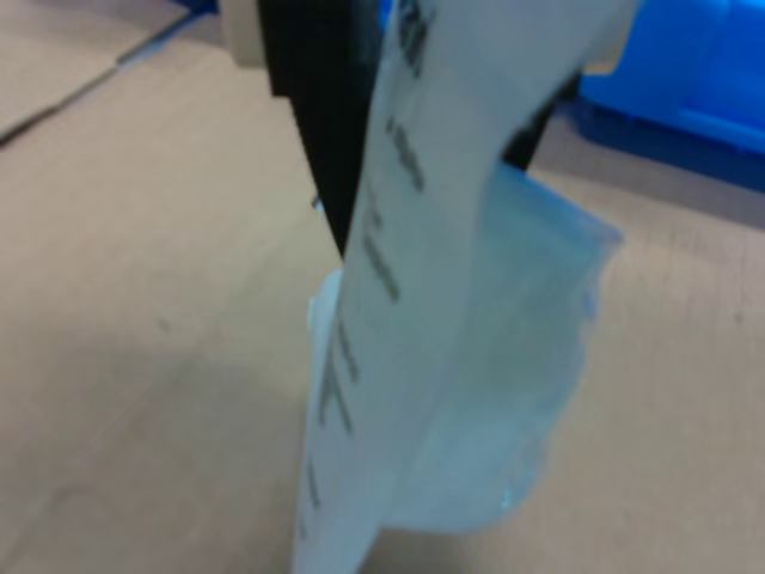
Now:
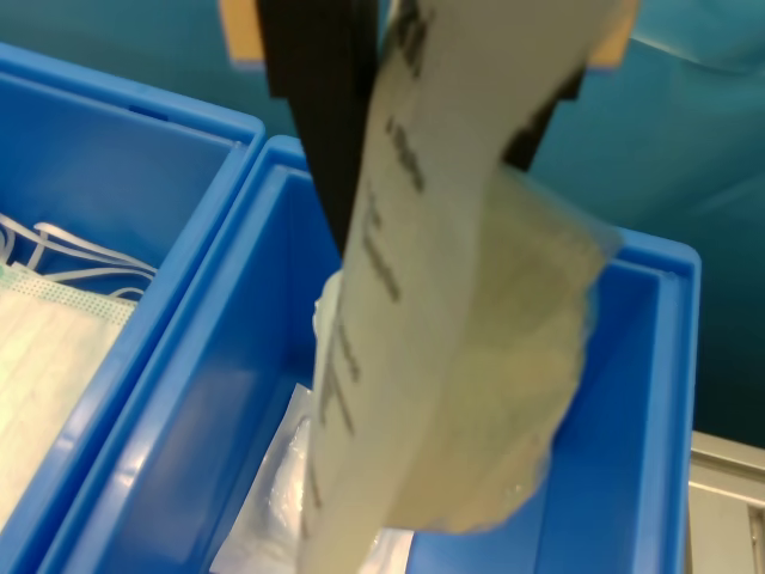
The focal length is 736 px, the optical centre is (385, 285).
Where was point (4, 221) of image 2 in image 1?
out of view
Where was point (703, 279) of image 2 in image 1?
out of view
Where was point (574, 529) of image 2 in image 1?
out of view
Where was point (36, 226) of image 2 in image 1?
out of view
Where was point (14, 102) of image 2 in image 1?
out of view
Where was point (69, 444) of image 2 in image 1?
out of view
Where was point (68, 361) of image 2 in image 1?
out of view
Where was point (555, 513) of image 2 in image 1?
out of view
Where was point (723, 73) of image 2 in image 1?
out of view
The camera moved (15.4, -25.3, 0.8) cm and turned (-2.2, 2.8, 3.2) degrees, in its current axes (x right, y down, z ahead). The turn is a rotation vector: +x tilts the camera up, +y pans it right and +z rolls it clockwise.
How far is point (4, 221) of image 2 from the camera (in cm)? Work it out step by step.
Match in image 1: out of view, so can't triangulate
Estimated depth ≈ 32.9 cm
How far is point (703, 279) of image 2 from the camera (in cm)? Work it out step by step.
Match in image 1: out of view, so can't triangulate
Estimated depth ≈ 46.1 cm
